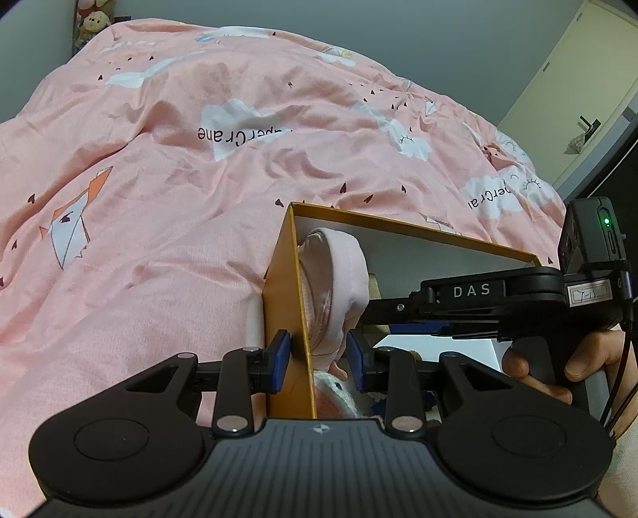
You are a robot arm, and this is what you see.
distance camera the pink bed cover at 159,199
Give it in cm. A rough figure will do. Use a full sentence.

From where the picture was taken, the pink bed cover at 159,199 is about 29 cm away.

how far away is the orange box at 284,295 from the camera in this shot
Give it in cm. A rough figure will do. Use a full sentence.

Along the camera's viewing axis, the orange box at 284,295 is 18 cm out.

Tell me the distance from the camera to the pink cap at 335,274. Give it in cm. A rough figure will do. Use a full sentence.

The depth of the pink cap at 335,274 is 17 cm.

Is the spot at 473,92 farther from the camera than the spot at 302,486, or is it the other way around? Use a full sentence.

Of the spot at 473,92 and the spot at 302,486, the one sitting further away is the spot at 473,92.

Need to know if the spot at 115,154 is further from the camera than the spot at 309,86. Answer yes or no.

No.

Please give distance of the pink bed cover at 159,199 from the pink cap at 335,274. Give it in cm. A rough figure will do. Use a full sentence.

The distance separating the pink bed cover at 159,199 and the pink cap at 335,274 is roughly 24 cm.

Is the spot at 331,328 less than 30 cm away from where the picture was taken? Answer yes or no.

Yes.

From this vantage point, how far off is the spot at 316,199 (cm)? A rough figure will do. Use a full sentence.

Along the camera's viewing axis, the spot at 316,199 is 36 cm out.

